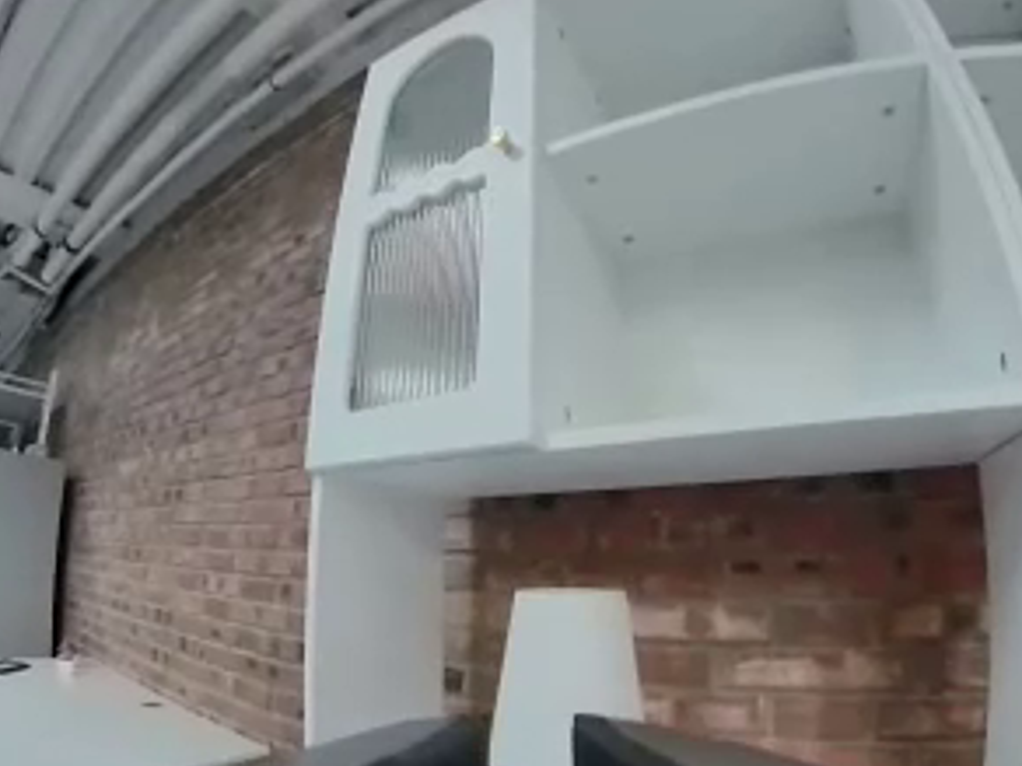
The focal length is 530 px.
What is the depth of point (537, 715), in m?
0.447
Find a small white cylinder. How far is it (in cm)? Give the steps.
Position in the image: (572, 659)
Edge pixels: (503, 684), (639, 696)
Apparent size = sqrt((639 - 503)^2 + (696 - 684)^2) = 137 px
True size: about 12.9 cm
Distance from the camera = focal length * true size / apparent size = 530 * 12.9 / 137 = 49.9 cm
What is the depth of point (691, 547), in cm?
68.5
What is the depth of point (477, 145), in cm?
55.8
